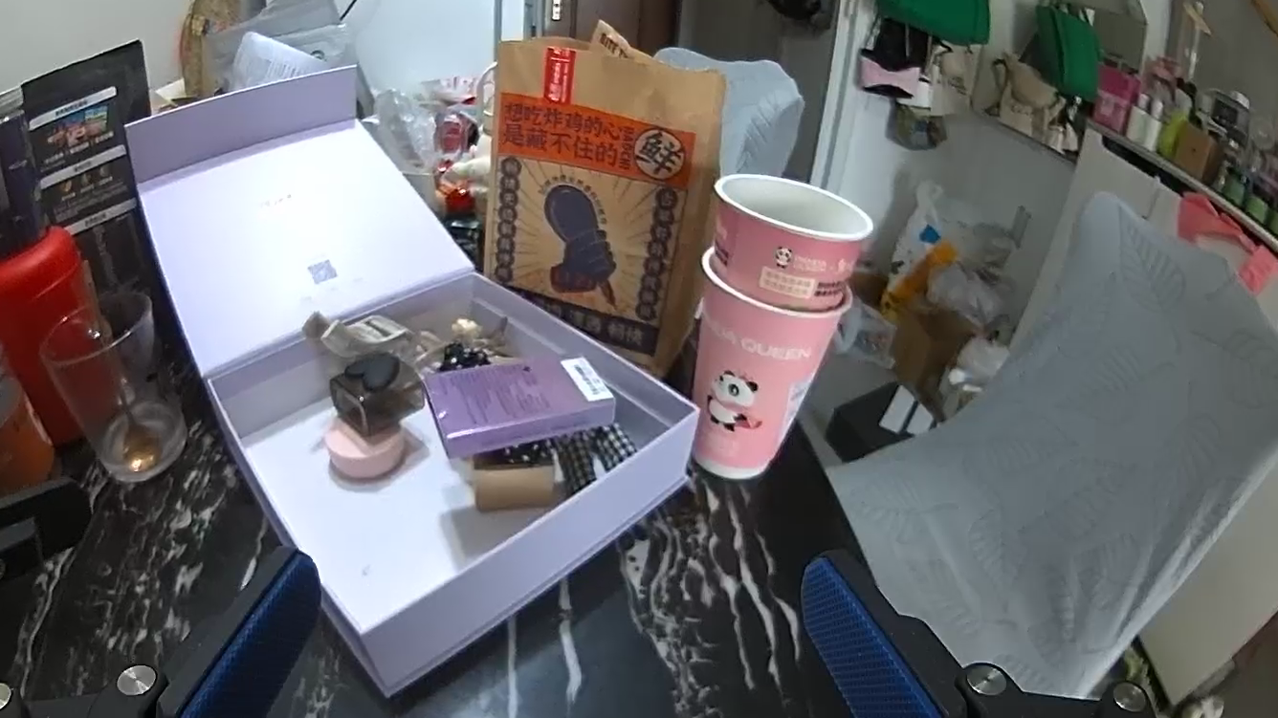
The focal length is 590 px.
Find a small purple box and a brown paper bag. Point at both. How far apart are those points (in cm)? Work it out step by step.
Small purple box: at (539, 397), depth ~ 30.0 cm
Brown paper bag: at (603, 177), depth ~ 37.4 cm
Gap across the image ~ 14.8 cm
Depth gap = 37.4 - 30.0 = 7.4 cm
Total distance = sqrt(gap across the image**2 + depth gap**2) = sqrt(14.8**2 + 7.4**2) = 16.5 cm
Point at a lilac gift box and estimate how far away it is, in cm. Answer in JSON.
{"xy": [278, 216], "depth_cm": 41.5}
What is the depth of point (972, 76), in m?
1.544
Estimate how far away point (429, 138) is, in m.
0.572
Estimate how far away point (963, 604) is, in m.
0.552
